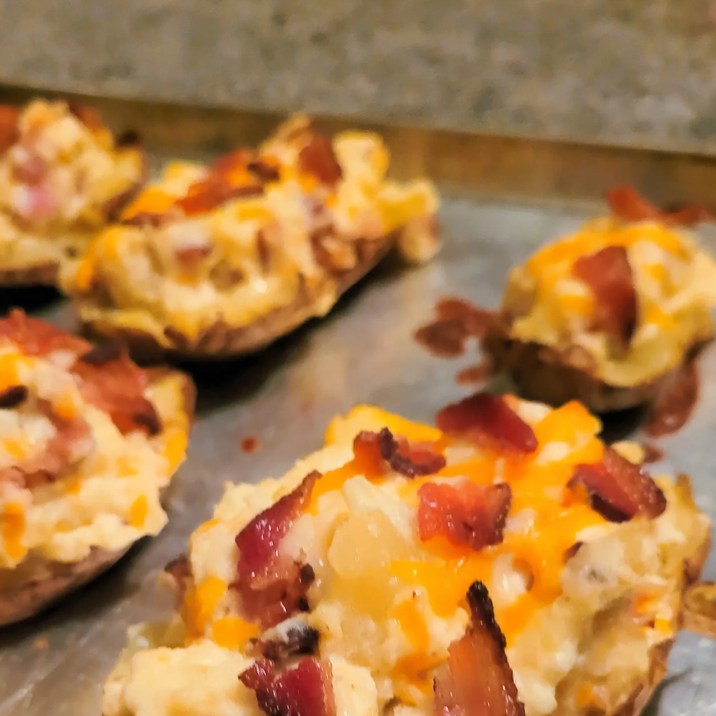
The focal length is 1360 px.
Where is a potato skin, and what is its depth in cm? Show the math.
Pixel: (247, 333)
Opposite edges: (132, 356), (391, 245)
Span in the image = sqrt((391 - 132)^2 + (356 - 245)^2) = 282 px
Real span: about 6.5 cm
Depth = focal length * real span / span in the image = 1360 * 6.5 / 282 = 31.3 cm
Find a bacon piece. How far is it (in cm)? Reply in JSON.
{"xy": [473, 696], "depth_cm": 21.3}
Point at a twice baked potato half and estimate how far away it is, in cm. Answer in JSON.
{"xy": [405, 665], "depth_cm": 21.9}
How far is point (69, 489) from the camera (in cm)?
27.3
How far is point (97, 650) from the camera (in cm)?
27.2
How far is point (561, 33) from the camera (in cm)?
39.6
